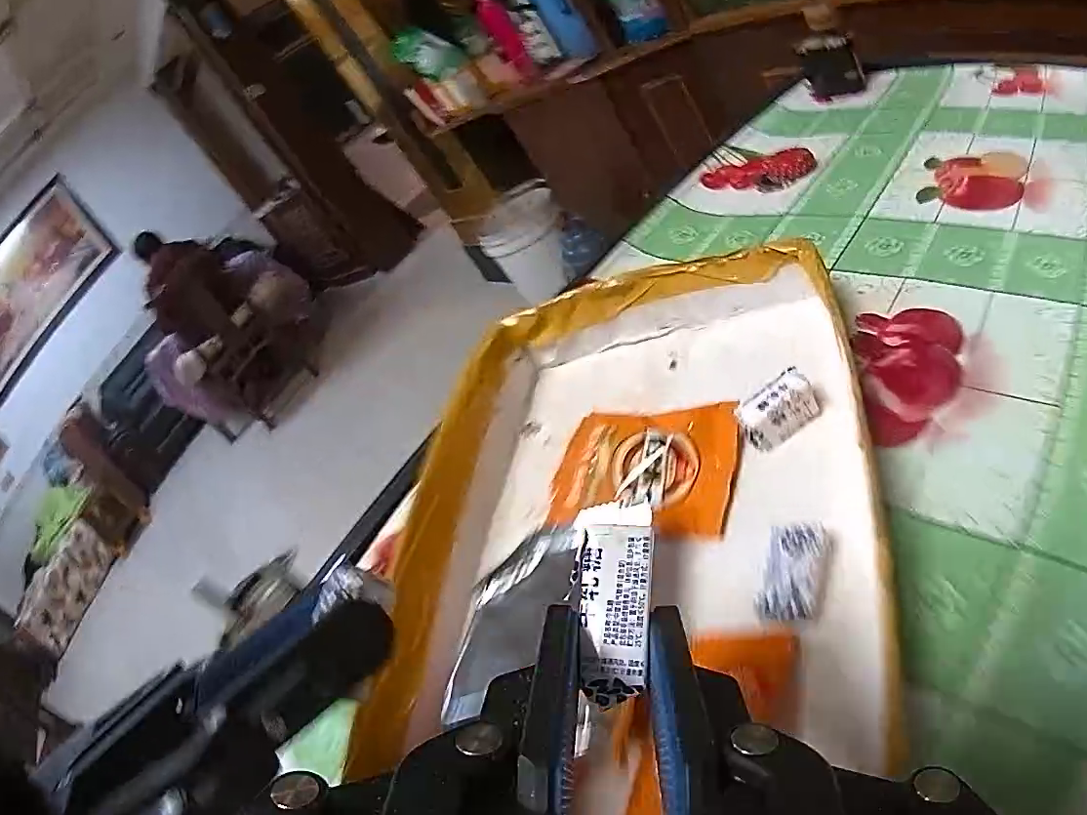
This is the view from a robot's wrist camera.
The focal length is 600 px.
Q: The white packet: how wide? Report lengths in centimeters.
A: 1.6 cm
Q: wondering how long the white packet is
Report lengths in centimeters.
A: 4.3 cm
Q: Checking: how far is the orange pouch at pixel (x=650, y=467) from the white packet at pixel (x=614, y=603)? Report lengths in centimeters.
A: 14.7 cm
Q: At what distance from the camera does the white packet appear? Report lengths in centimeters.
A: 12.3 cm
